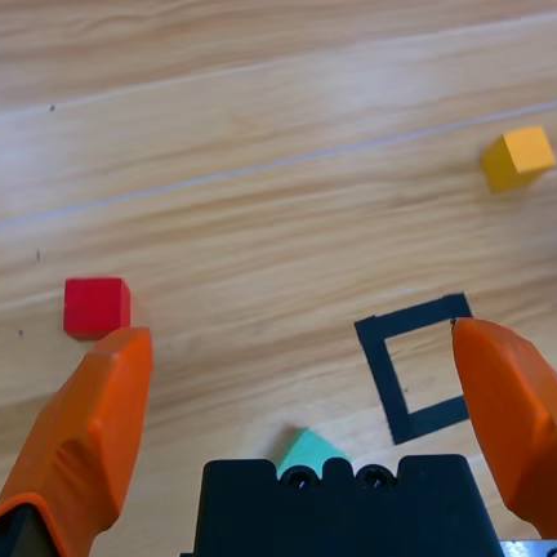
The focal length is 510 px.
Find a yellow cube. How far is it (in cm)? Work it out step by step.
Position in the image: (521, 155)
Edges: (509, 133), (526, 185)
Apparent span = √((526 - 509)² + (185 - 133)²) = 55 px
True span ≈ 5.0 cm
Depth = focal length × true span / apparent span = 510 × 5.0 / 55 = 46.4 cm
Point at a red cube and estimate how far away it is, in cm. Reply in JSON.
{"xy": [97, 302], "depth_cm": 36.0}
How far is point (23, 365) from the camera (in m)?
0.38
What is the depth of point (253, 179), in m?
0.44
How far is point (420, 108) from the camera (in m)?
0.47
